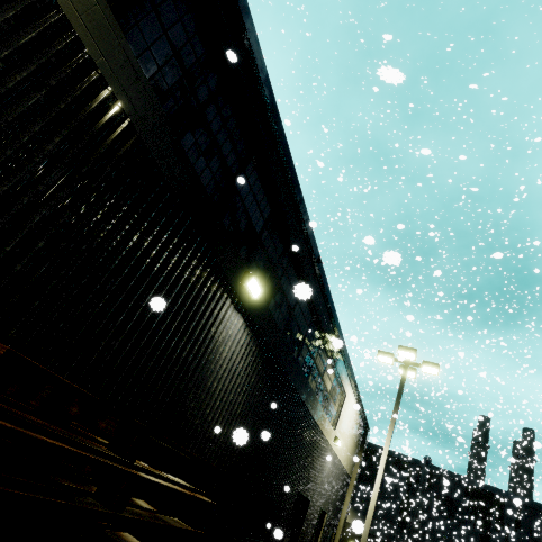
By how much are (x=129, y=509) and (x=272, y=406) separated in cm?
356

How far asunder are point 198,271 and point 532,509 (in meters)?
57.2

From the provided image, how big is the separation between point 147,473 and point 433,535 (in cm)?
5629

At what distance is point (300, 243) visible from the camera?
8220 millimetres

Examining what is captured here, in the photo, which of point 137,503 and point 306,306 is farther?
point 306,306

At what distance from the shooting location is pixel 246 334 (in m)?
6.60

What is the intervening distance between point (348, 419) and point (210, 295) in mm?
11834

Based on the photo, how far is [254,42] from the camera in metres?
5.47

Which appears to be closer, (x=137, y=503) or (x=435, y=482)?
(x=137, y=503)

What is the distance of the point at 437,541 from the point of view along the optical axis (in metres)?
43.1

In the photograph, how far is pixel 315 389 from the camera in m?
11.0

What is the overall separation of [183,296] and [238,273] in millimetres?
1380

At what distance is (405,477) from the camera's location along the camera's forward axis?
159ft

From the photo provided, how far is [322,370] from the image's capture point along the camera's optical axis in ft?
37.3

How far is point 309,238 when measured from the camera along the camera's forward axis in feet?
27.3

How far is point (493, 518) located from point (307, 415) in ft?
160

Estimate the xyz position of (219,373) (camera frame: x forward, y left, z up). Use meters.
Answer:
(5.97, 0.88, -1.76)

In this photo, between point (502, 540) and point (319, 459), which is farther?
point (502, 540)

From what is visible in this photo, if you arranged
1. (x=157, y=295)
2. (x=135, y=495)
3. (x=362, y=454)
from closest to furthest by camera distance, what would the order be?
1. (x=135, y=495)
2. (x=157, y=295)
3. (x=362, y=454)

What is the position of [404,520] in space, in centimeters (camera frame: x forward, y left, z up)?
(4481, -1687, -3181)

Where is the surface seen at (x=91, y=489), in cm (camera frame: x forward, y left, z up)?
(203, 108, -132)

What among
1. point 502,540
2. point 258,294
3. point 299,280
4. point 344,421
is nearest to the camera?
point 258,294

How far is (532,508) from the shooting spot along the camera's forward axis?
140 feet
